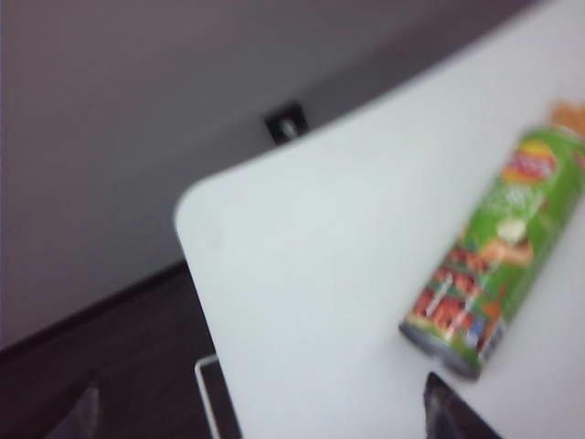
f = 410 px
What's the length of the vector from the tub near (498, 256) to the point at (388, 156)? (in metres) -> 0.181 m or so.
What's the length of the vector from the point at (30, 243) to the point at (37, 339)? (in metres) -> 0.496 m or so.
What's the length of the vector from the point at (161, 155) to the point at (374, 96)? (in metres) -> 0.517 m or so.
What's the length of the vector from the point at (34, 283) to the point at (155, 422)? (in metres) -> 0.475 m or so.
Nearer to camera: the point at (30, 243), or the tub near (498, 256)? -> The tub near (498, 256) is the nearer one.
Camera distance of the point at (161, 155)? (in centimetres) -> The depth is 86.9 cm.
